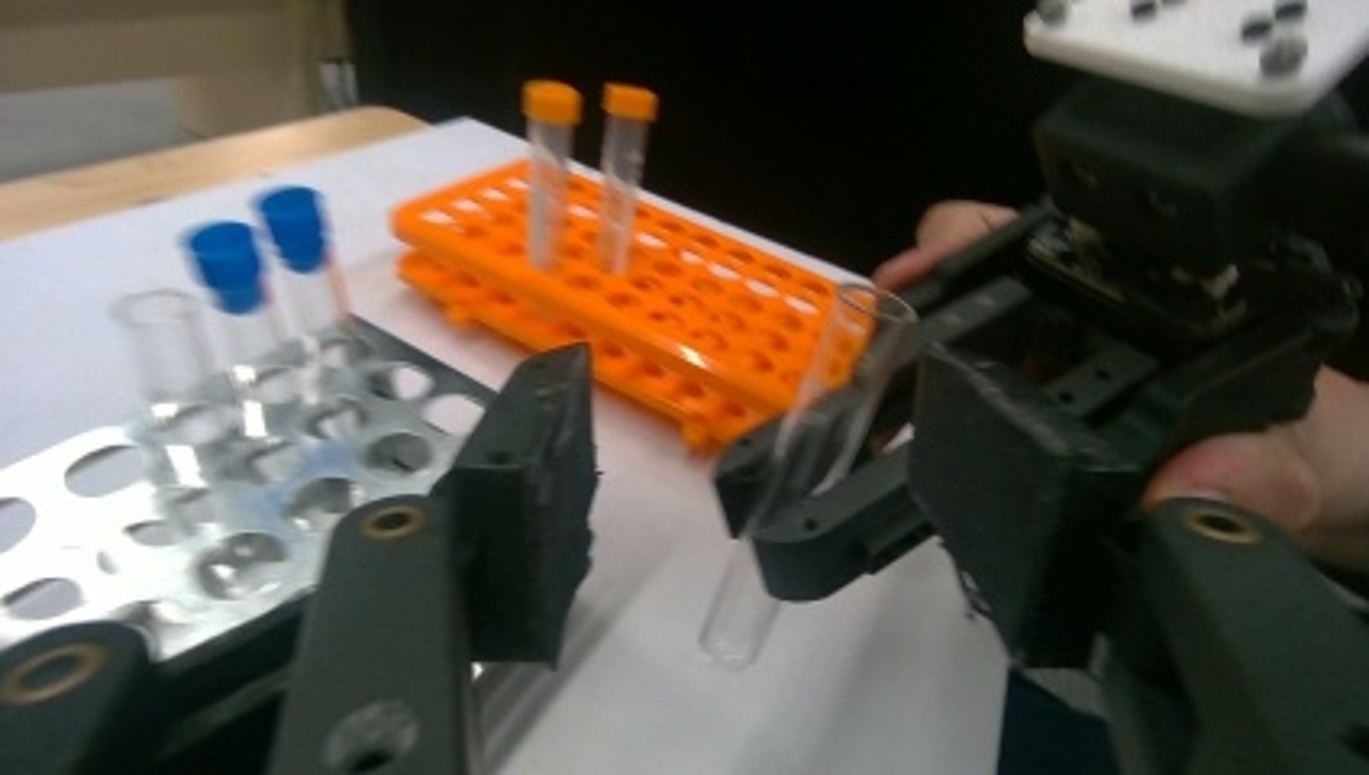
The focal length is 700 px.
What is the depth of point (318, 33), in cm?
160.8
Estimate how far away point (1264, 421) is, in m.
0.144
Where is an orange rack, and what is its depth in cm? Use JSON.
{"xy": [702, 324], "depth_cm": 32.5}
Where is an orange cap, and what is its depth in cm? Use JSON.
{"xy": [550, 98], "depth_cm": 28.7}
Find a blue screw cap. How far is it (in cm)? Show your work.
Location: (288, 208)
Opposite edges: (281, 187), (318, 266)
Apparent size = √((318 − 281)² + (266 − 187)²) = 87 px
Physical size ≈ 2.2 cm
Distance = focal length × physical size / apparent size = 700 × 2.2 / 87 = 17.7 cm
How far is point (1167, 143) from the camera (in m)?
0.142
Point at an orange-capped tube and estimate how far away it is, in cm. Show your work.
Location: (631, 101)
Opposite edges: (622, 273), (631, 89)
Apparent size = √((631 − 622)² + (273 − 89)²) = 184 px
Physical size ≈ 8.4 cm
Distance = focal length × physical size / apparent size = 700 × 8.4 / 184 = 32.0 cm
